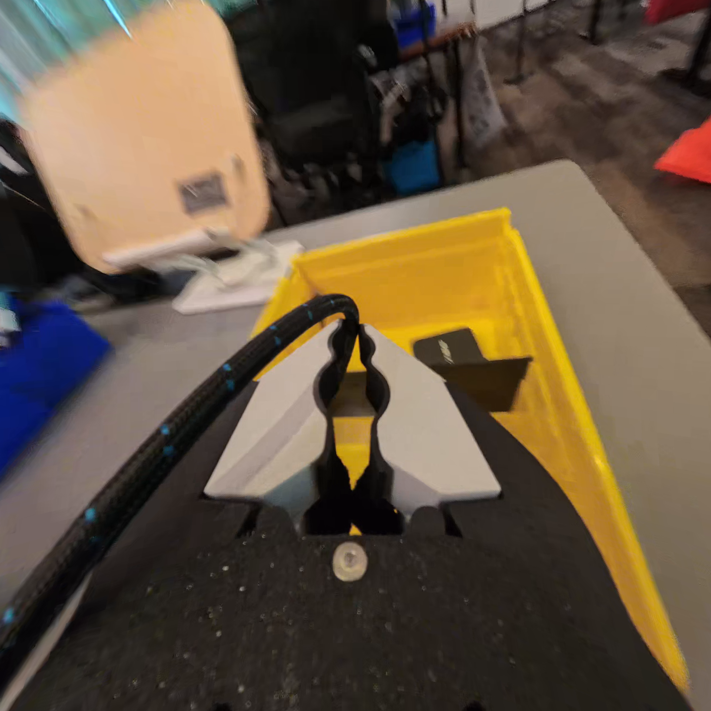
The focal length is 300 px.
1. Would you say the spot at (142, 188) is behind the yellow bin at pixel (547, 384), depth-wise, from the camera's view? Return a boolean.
True
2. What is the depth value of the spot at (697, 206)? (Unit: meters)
It's roughly 1.174 meters from the lens.
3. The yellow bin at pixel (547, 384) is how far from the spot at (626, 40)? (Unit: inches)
Somewhere around 166.1 inches.
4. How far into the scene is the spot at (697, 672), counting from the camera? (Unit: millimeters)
The spot at (697, 672) sits about 143 millimeters away.
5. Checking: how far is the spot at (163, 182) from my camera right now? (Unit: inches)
Around 15.0 inches.
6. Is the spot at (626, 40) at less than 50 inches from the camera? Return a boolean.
False
